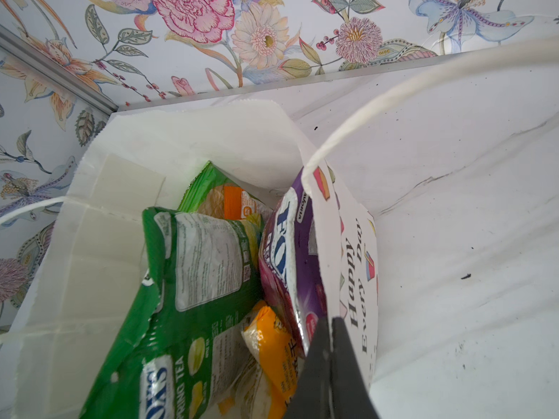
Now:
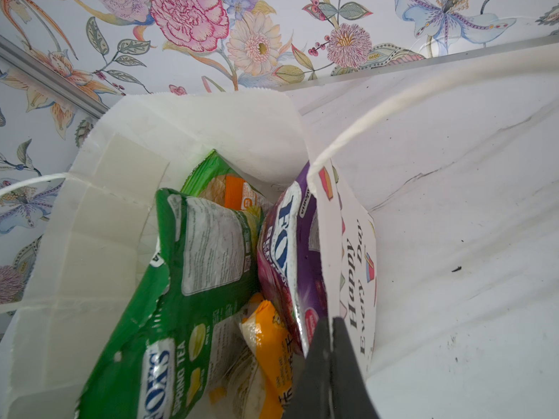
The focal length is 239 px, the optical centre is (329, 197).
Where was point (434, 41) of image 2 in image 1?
[447, 38]
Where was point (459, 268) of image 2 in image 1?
[468, 276]
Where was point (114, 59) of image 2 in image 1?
[115, 49]
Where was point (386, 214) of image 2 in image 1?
[395, 218]
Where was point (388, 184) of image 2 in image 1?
[398, 187]
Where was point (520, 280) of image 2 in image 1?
[530, 289]
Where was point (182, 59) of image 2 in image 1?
[185, 50]
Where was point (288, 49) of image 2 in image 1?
[295, 42]
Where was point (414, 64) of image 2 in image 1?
[425, 61]
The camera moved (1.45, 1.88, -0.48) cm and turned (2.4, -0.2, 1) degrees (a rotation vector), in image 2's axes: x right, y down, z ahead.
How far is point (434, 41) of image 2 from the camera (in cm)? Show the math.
In image 1: (447, 38)
Lens distortion: small, but non-square pixels can throw off triangulation
Depth by eye ≈ 45.7 cm
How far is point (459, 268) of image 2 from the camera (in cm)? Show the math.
In image 1: (468, 276)
Lens distortion: small, but non-square pixels can throw off triangulation
Depth by eye ≈ 30.9 cm
